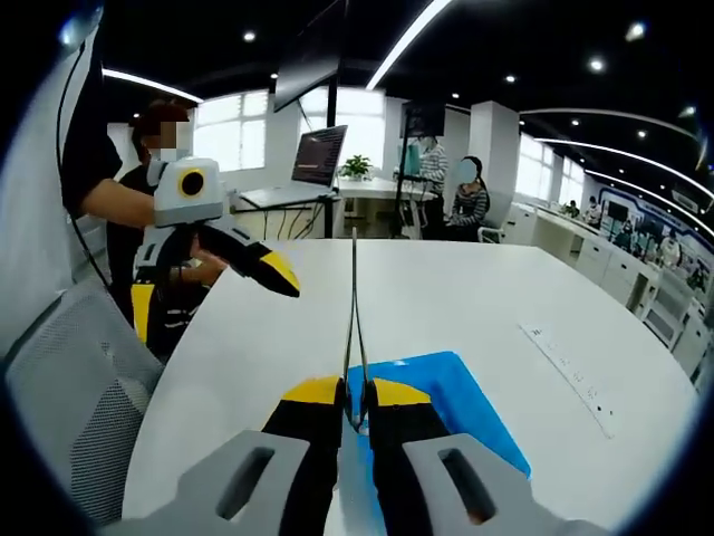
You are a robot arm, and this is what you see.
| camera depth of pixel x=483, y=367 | 10.7 in. |
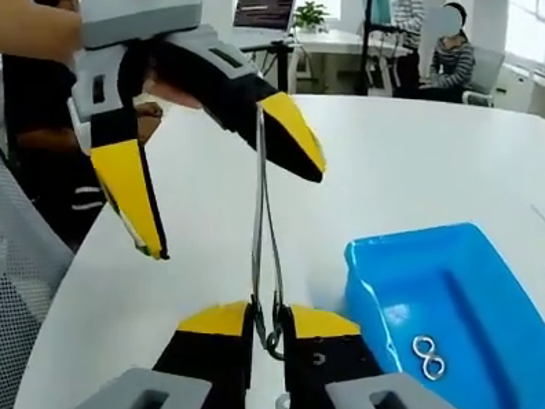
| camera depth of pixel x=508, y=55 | 113.0 in. |
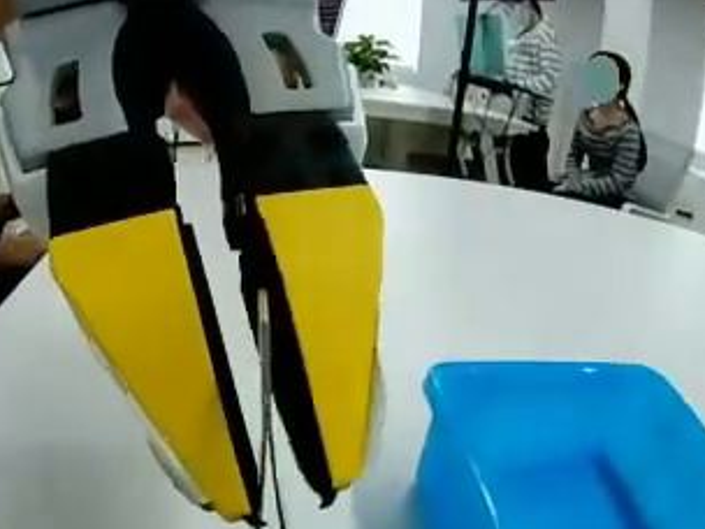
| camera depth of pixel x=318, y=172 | 3.3 in. |
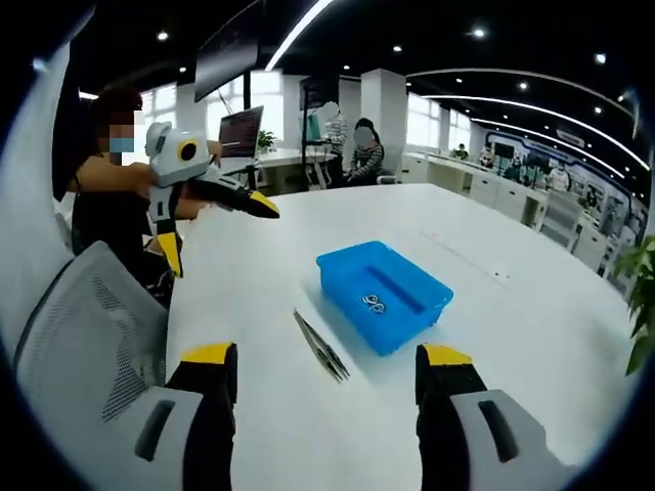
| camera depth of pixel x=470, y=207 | 30.9 in. |
